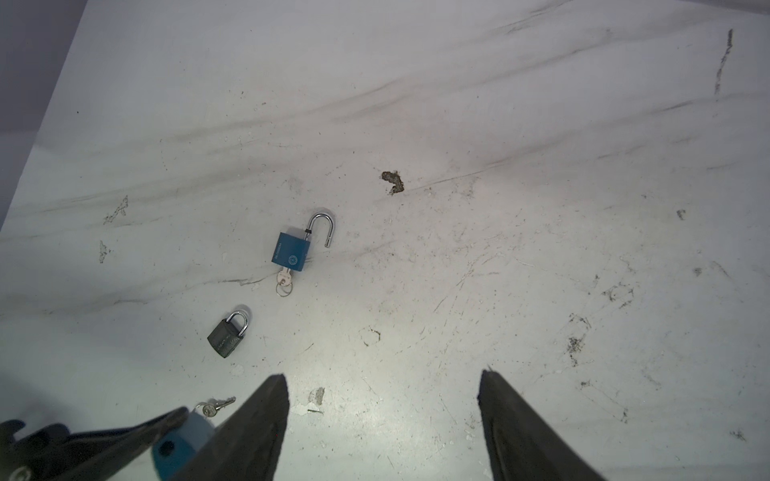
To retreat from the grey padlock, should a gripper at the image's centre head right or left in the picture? Right
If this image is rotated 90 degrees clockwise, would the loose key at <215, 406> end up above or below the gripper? Above
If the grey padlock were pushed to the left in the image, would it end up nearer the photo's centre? No
